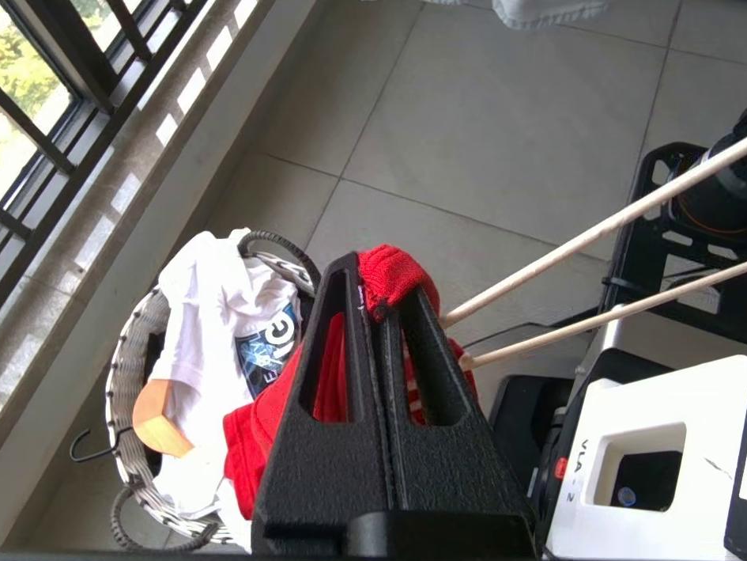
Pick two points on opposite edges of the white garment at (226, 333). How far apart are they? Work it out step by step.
Real size ≈ 38.1 cm
Endpoints: (211, 511), (236, 230)
Apparent size = √((236 − 211)² + (511 − 230)²) = 282 px
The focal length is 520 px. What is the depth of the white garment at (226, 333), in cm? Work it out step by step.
Depth = focal length × real size ÷ apparent size = 520 × 38.1 ÷ 282 = 70.3 cm
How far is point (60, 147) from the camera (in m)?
0.905
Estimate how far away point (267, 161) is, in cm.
122.9
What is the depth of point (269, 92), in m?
1.260
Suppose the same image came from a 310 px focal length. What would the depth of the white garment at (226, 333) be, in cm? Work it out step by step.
Depth = focal length × real size ÷ apparent size = 310 × 38.1 ÷ 282 = 41.9 cm
